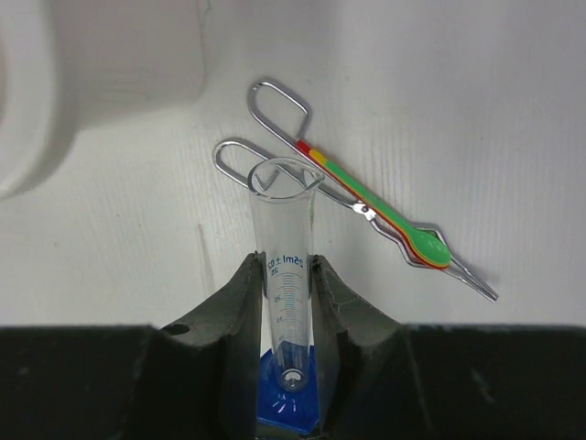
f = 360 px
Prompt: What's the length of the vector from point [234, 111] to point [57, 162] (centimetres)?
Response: 15.4 centimeters

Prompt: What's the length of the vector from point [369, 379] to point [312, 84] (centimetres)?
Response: 22.6 centimeters

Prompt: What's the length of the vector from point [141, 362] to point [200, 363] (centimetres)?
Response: 1.2 centimeters

